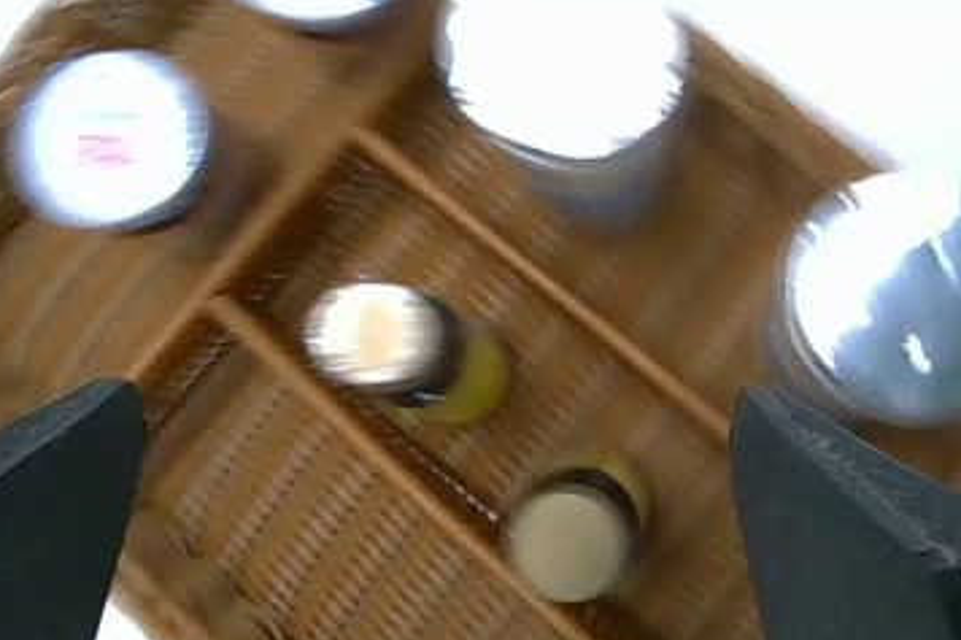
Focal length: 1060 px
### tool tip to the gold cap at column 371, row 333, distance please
13.8cm

